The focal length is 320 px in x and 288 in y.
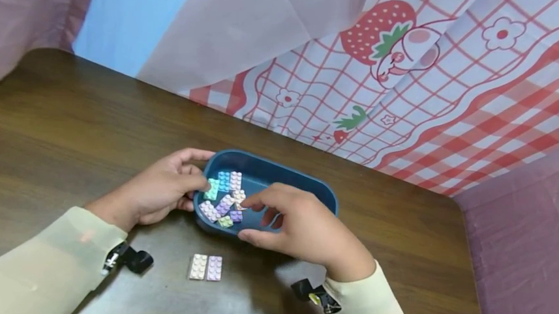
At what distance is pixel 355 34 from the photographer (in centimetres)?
48.1

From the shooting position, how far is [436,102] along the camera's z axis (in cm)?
54.6

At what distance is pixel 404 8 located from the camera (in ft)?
1.428

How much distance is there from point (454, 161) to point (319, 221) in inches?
17.81

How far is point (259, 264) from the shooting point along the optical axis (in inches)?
20.45

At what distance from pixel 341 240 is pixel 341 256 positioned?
0.022 m

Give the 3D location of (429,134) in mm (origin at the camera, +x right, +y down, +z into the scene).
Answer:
(292, -48, 616)

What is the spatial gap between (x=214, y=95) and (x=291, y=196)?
337mm

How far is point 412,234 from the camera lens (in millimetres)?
679

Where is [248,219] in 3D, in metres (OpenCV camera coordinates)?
(-0.052, 0.119, 0.531)

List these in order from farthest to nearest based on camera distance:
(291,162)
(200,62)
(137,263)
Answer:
(291,162)
(200,62)
(137,263)

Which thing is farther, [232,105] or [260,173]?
[232,105]

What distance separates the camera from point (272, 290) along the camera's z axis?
1.625 feet

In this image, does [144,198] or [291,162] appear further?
[291,162]

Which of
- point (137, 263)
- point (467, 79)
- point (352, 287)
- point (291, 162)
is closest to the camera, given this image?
point (352, 287)

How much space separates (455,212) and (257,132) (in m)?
0.543

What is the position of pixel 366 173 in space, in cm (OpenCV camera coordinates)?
(20.5, 4.3, 73.9)

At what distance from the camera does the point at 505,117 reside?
0.560 metres

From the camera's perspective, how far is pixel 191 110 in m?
0.656

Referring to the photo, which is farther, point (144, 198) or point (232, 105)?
point (232, 105)

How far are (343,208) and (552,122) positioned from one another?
1.390 feet

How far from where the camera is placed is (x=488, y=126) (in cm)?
57.9

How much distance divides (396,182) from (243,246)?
16.96 inches
